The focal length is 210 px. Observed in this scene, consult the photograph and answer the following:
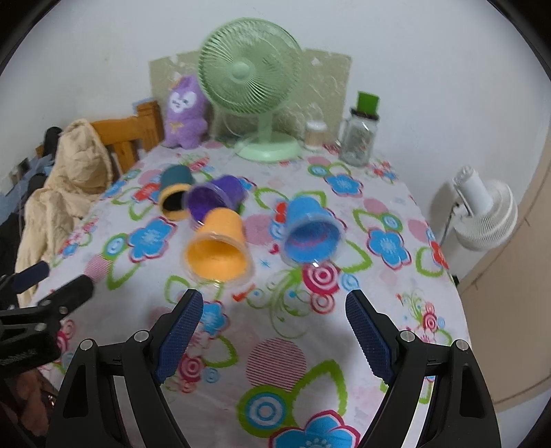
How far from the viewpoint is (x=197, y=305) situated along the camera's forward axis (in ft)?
0.35

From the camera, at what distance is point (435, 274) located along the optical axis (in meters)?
0.26

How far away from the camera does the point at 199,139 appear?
0.53 metres

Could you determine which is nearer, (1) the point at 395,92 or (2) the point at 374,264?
(2) the point at 374,264

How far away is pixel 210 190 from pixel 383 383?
1.166 ft

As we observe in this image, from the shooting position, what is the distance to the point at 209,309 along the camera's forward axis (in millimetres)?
224

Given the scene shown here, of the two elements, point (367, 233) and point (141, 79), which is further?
point (141, 79)

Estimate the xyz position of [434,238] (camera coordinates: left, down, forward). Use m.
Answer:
(-0.308, 0.006, 0.321)

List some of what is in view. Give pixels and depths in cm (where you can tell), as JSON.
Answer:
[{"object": "green desk fan", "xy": [250, 74], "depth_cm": 29.9}, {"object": "white fan", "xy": [482, 210]}, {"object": "orange cup", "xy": [219, 246]}, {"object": "blue cup", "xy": [312, 233], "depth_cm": 30.3}, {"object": "purple cup", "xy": [216, 196]}]

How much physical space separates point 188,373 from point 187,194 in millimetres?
229

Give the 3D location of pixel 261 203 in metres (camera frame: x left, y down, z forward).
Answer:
(0.021, -0.055, 0.359)

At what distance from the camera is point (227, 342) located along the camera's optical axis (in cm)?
19.9

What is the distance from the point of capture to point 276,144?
498mm

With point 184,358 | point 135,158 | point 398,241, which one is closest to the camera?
point 184,358

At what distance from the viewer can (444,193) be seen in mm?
629

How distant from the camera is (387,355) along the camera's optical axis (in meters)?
0.06

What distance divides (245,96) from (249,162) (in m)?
0.16

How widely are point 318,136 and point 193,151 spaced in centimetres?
33.6
